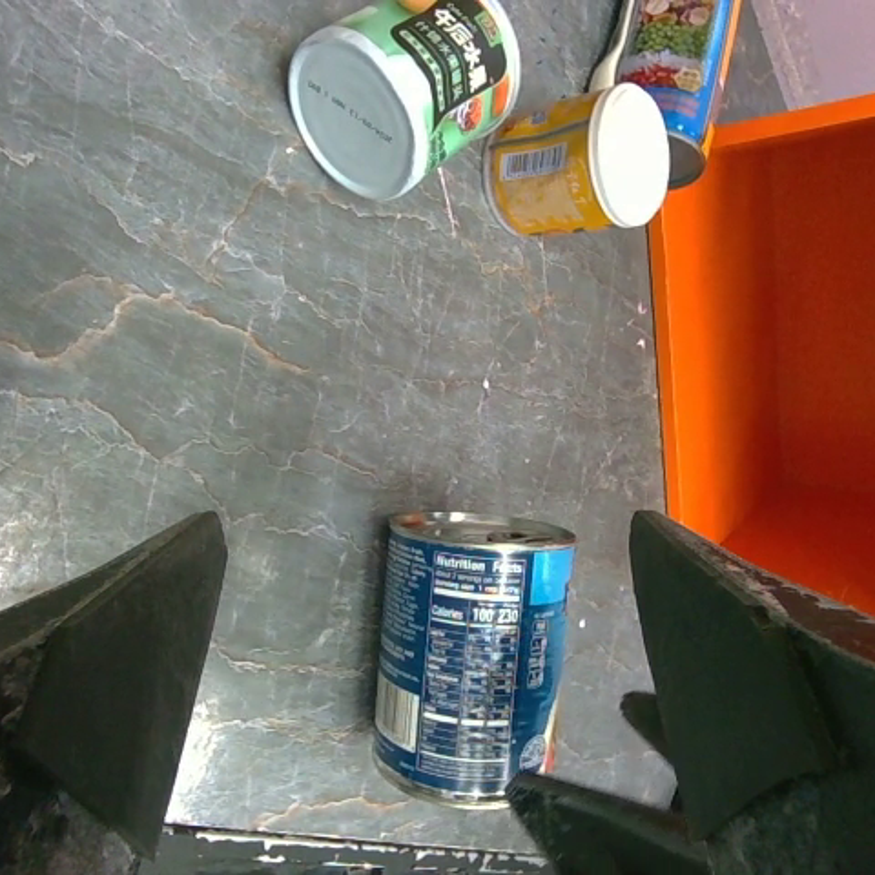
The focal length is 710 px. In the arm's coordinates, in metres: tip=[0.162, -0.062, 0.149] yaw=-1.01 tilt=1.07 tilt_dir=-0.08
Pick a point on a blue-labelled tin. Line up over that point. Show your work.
Blue-labelled tin: at (478, 584)
Spot straight below the gripper: (121, 466)
Offset right in the picture ≈ 0.111 m
Offset up in the picture ≈ -0.053 m
Picture right, in the arm's axes = (cos(yaw), sin(yaw)) = (cos(-1.01), sin(-1.01)) = (0.532, -0.847)
Picture up, in the arm's axes = (-sin(yaw), cos(yaw)) = (0.847, 0.532)
Move = offset right × picture right + offset up × picture up = 0.111 × (0.532, -0.847) + (-0.053) × (0.847, 0.532) = (0.014, -0.122) m
New position = tip + move = (0.162, -0.062) + (0.014, -0.122) = (0.176, -0.184) m
Length of the move = √(0.014² + (-0.122)²) = 0.123 m
Lined up already (within 0.02 m)? 0.123 ≥ 0.02, so no
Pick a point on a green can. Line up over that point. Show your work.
Green can: at (409, 81)
Spot straight below the gripper: (121, 466)
Offset right in the picture ≈ 0.079 m
Offset up in the picture ≈ 0.133 m
Picture right, in the arm's axes = (cos(yaw), sin(yaw)) = (cos(-1.01), sin(-1.01)) = (0.532, -0.847)
Picture up, in the arm's axes = (-sin(yaw), cos(yaw)) = (0.847, 0.532)
Move = offset right × picture right + offset up × picture up = 0.079 × (0.532, -0.847) + 0.133 × (0.847, 0.532) = (0.155, 0.004) m
New position = tip + move = (0.162, -0.062) + (0.155, 0.004) = (0.317, -0.058) m
Length of the move = √(0.155² + 0.004²) = 0.155 m
Lined up already (within 0.02 m)? 0.155 ≥ 0.02, so no
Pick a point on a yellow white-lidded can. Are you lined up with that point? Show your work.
Yellow white-lidded can: at (582, 164)
Spot straight below the gripper: (121, 466)
Offset right in the picture ≈ 0.194 m
Offset up in the picture ≈ 0.127 m
Picture right, in the arm's axes = (cos(yaw), sin(yaw)) = (cos(-1.01), sin(-1.01)) = (0.532, -0.847)
Picture up, in the arm's axes = (-sin(yaw), cos(yaw)) = (0.847, 0.532)
Move = offset right × picture right + offset up × picture up = 0.194 × (0.532, -0.847) + 0.127 × (0.847, 0.532) = (0.211, -0.097) m
New position = tip + move = (0.162, -0.062) + (0.211, -0.097) = (0.373, -0.159) m
Length of the move = √(0.211² + (-0.097)²) = 0.232 m
Lined up (within 0.02 m)? 0.232 ≥ 0.02, so no
